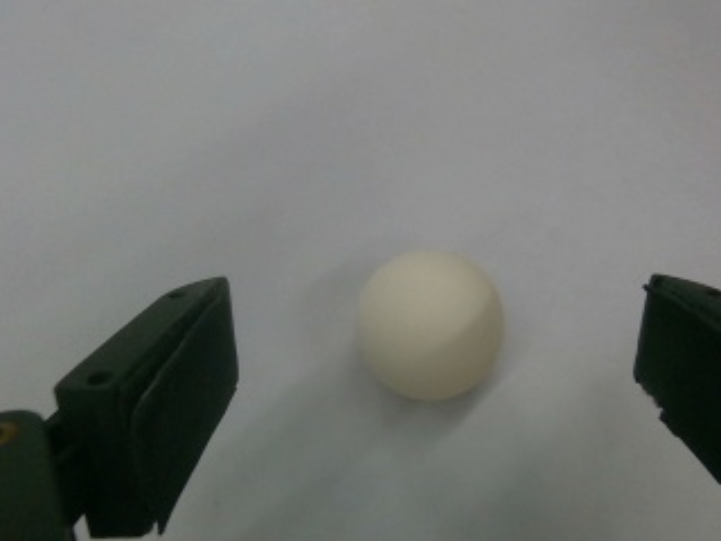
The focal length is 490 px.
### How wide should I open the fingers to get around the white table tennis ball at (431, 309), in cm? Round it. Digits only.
4

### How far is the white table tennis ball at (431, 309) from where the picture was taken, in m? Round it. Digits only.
0.12

